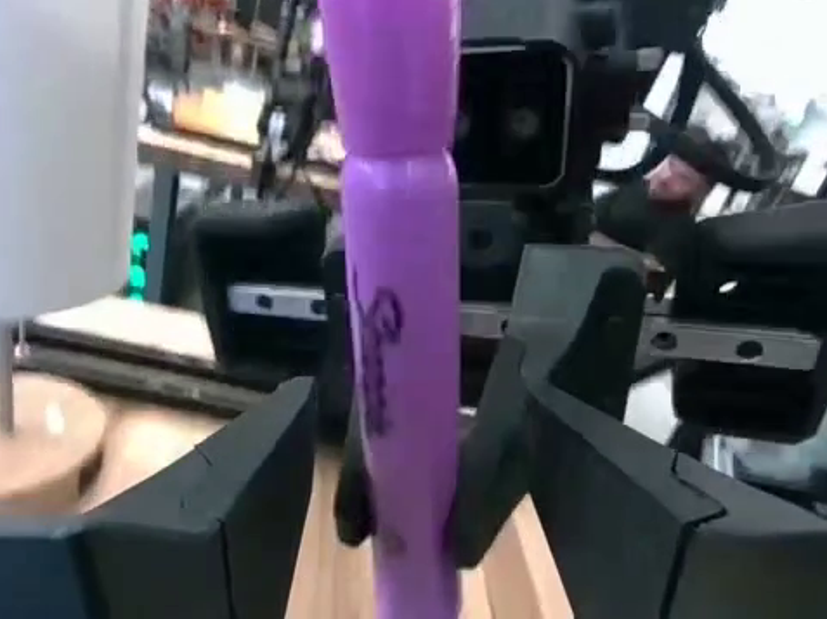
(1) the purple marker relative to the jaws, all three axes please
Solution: I'd say 0.8 cm left, 6.6 cm up and 0.8 cm back.
